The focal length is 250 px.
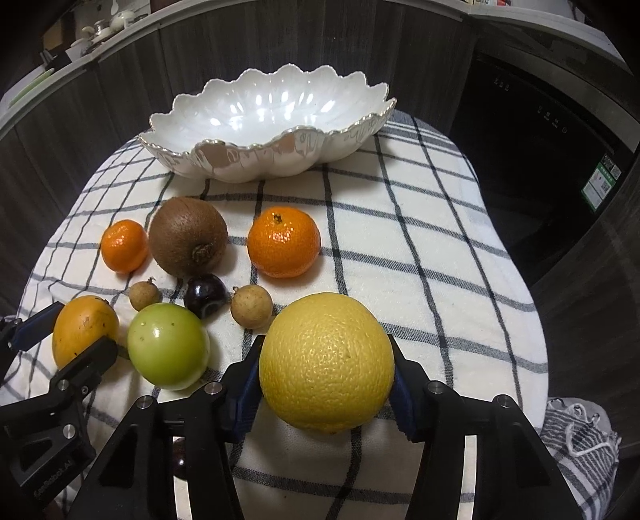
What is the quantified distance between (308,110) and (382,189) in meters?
0.19

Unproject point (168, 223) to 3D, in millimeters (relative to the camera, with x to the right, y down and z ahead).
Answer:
(-96, -32, 129)

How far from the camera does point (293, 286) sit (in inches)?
6.35

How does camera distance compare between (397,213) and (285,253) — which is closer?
(285,253)

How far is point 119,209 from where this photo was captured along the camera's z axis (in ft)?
0.67

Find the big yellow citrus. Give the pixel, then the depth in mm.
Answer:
[326,362], 74 mm

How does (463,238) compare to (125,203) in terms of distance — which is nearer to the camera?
(463,238)

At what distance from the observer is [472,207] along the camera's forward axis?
0.21m

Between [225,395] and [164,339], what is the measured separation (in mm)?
49

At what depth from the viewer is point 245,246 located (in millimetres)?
179

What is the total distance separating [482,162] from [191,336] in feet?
2.33

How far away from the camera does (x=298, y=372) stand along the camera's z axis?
7.5 centimetres

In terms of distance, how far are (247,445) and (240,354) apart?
0.05 m

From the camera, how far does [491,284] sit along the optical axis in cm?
16.4

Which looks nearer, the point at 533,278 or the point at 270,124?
the point at 270,124

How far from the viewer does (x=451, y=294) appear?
0.16 metres

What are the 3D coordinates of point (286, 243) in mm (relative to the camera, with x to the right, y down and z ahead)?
(-22, -18, 140)

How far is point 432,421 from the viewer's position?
0.06 m
